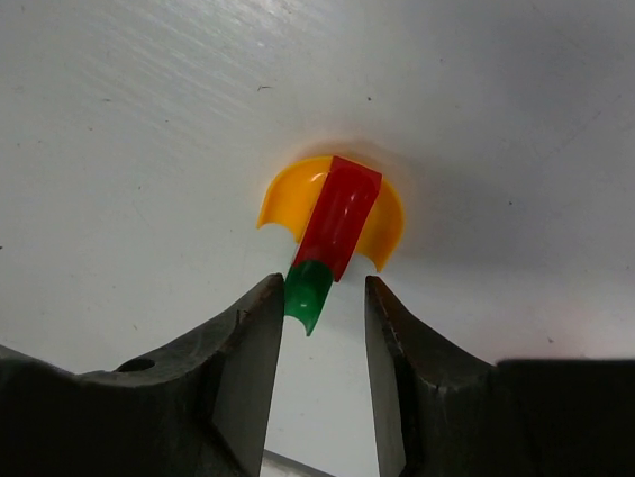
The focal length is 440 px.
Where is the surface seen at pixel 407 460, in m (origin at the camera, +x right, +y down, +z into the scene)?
(0.013, 0.032, 0.062)

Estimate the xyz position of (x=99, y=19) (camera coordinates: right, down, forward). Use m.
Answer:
(-0.063, -0.063, 0.128)

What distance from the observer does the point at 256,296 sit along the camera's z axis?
12.1 cm

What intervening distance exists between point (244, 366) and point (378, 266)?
3.22 inches

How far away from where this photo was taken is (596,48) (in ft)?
0.355

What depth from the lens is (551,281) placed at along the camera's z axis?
0.160 m

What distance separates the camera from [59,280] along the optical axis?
0.704 feet

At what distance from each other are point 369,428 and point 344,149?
18.0 cm

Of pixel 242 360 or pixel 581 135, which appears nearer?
pixel 242 360

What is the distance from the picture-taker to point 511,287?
0.543 feet

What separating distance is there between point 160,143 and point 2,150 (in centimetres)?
6.5

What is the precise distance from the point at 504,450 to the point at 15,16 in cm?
16.5

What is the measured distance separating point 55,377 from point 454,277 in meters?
0.149

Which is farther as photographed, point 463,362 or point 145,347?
point 145,347

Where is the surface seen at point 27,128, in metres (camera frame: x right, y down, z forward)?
(-0.102, -0.039, 0.158)

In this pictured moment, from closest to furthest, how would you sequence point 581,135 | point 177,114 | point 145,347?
point 581,135 → point 177,114 → point 145,347

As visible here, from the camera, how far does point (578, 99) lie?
11.7 centimetres

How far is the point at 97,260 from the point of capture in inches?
7.84

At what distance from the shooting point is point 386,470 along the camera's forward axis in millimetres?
88

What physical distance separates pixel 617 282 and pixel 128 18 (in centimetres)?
18.4

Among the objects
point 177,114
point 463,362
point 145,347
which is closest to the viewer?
point 463,362

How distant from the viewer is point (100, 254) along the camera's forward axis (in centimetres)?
19.6

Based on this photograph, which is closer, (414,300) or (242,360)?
(242,360)
